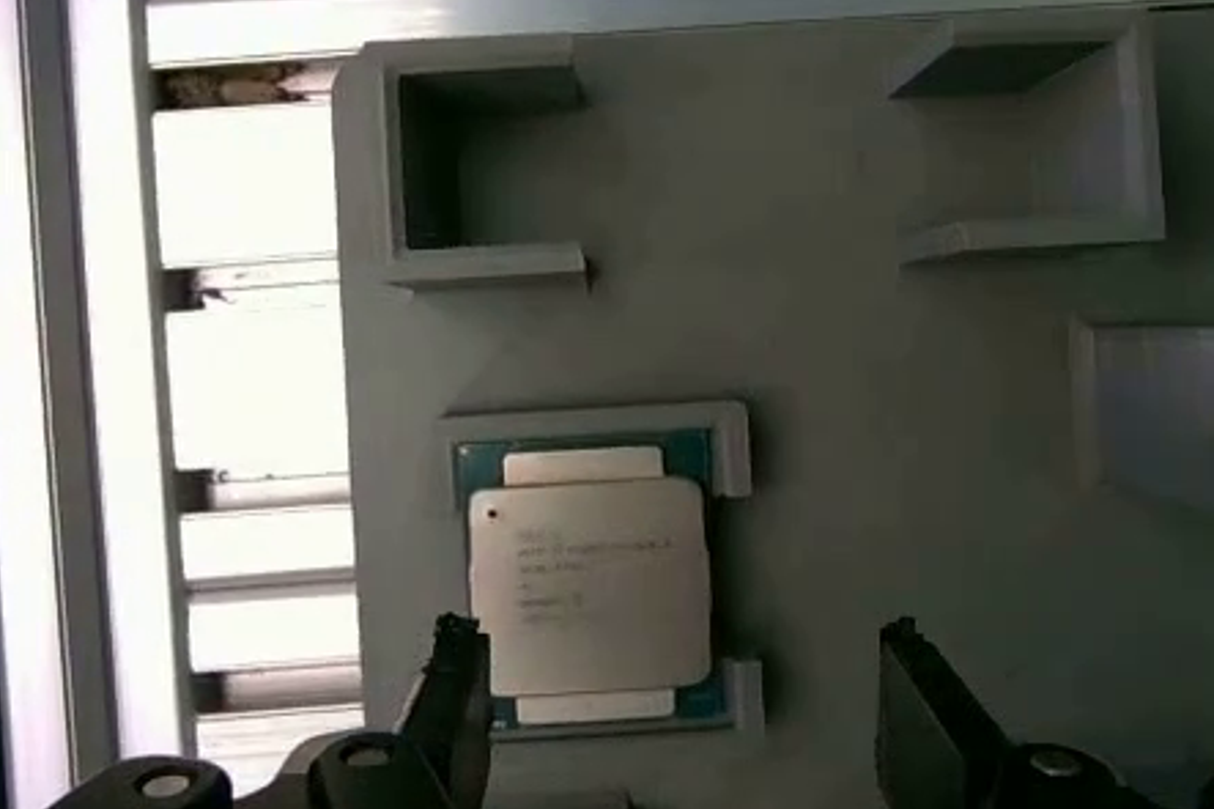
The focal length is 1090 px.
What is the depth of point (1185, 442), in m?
0.176
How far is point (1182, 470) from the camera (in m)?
0.178
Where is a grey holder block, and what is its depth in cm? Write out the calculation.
Pixel: (1075, 75)
Endpoints: (1017, 13), (1034, 249)
Apparent size = sqrt((1034 - 1017)^2 + (249 - 13)^2) = 237 px
Real size ≈ 3.8 cm
Distance from the camera = focal length * real size / apparent size = 1090 * 3.8 / 237 = 17.5 cm
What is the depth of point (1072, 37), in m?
0.174
